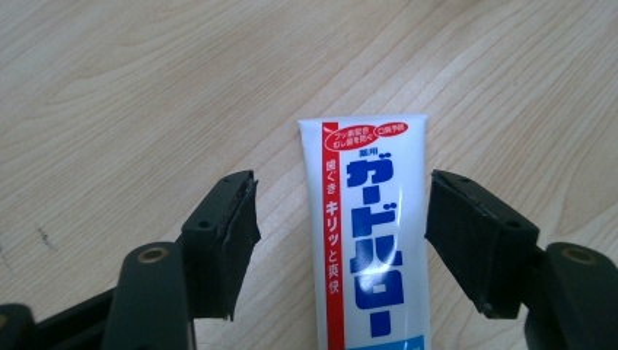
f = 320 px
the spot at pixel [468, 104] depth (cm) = 16.1
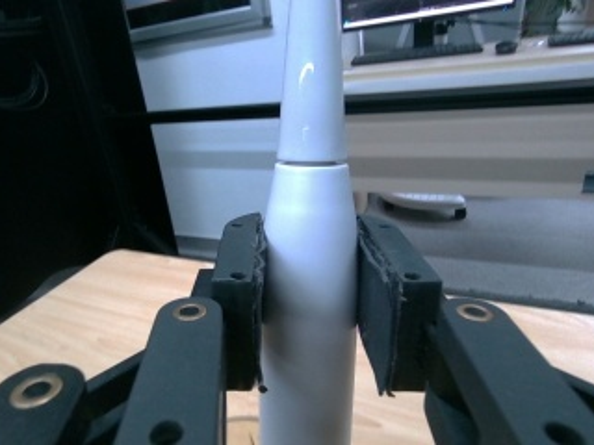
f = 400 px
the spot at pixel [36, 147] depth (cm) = 132.4
